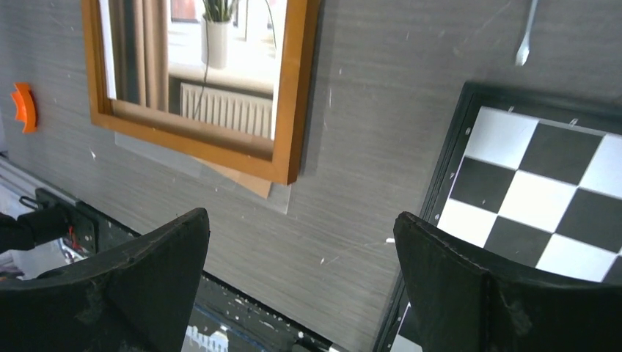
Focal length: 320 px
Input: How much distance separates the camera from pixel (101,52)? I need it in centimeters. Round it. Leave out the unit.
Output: 43
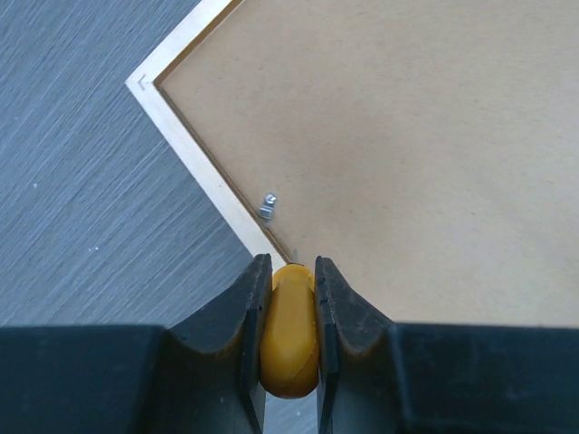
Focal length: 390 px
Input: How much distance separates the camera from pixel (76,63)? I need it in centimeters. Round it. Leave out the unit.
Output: 29
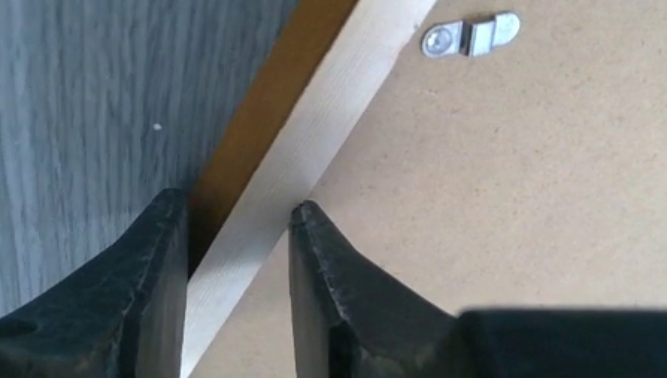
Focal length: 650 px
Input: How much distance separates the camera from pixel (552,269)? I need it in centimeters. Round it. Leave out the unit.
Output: 21
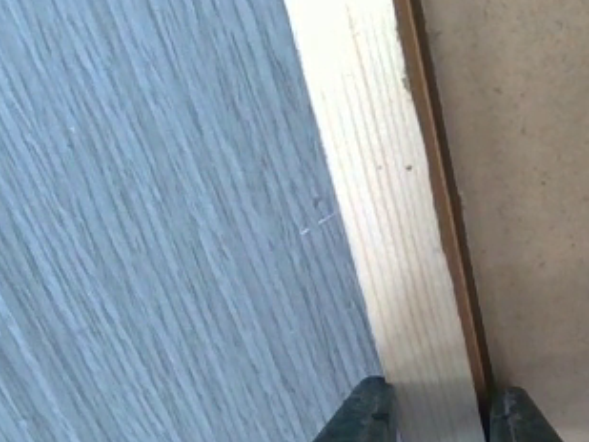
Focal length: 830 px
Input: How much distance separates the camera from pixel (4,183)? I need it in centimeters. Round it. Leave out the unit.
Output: 16
